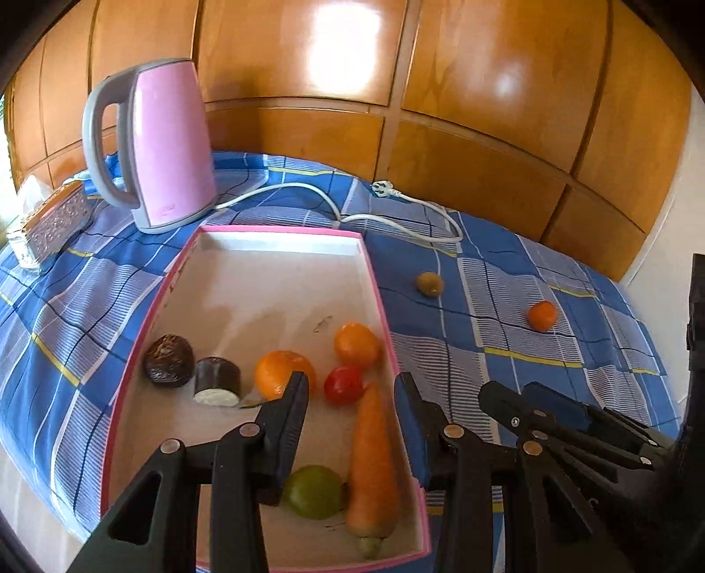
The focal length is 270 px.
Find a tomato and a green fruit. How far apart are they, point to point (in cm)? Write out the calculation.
Tomato: pixel (344, 386), depth ≈ 16.7 cm
Green fruit: pixel (314, 492), depth ≈ 11.6 cm
Offset across the image ≈ 4.8 cm
Depth offset = 16.7 - 11.6 = 5.1 cm
Total distance = √(offset across the image² + depth offset²) = √(4.8² + 5.1²) = 7.0 cm
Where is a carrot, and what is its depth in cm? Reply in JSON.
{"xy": [372, 459], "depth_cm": 13.8}
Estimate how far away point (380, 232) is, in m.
0.33
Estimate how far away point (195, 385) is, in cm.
15.0
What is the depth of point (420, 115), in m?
0.36
